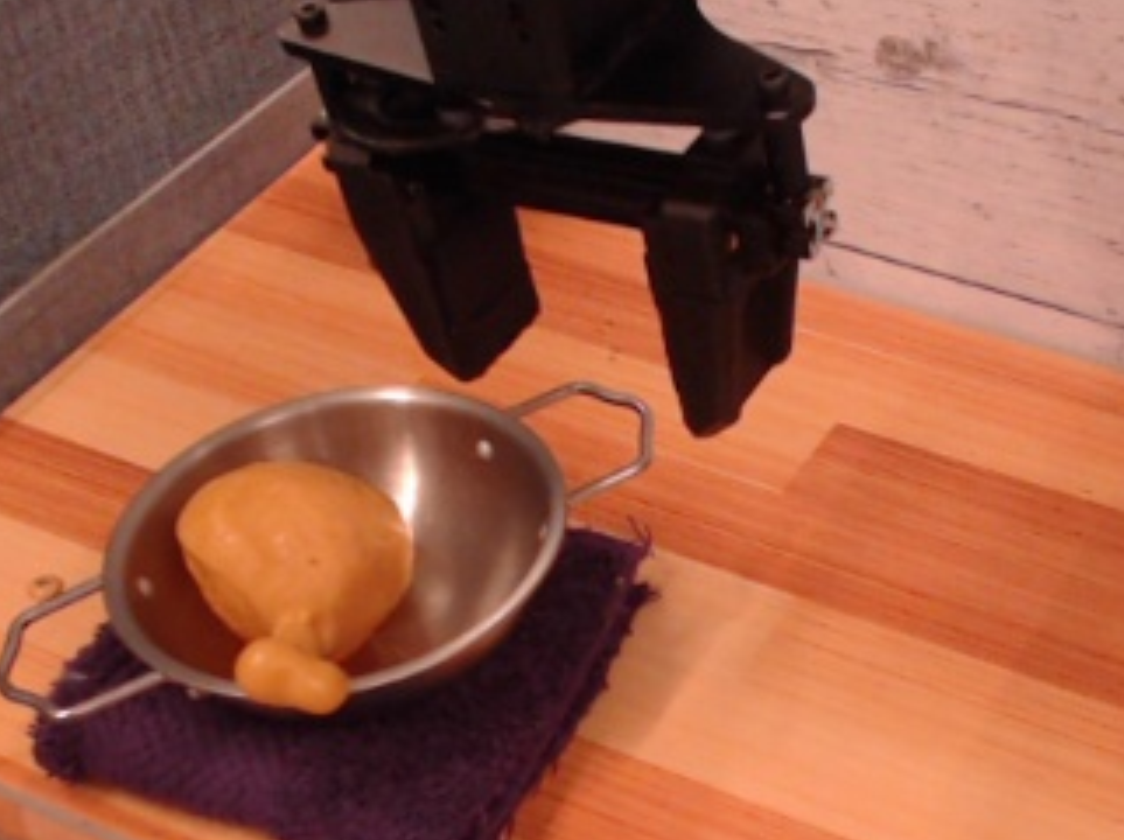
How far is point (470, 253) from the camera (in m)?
0.395
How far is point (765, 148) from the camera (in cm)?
34.0
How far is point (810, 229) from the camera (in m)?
0.347
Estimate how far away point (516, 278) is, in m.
0.410
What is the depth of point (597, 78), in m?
0.345
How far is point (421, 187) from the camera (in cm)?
37.4
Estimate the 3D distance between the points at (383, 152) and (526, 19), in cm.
5.1
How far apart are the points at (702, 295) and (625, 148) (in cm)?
3.2
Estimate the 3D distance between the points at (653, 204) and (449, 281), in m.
0.053
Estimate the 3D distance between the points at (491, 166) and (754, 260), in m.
0.052
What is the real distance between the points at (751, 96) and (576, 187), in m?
0.042
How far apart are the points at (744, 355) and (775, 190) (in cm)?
3.1
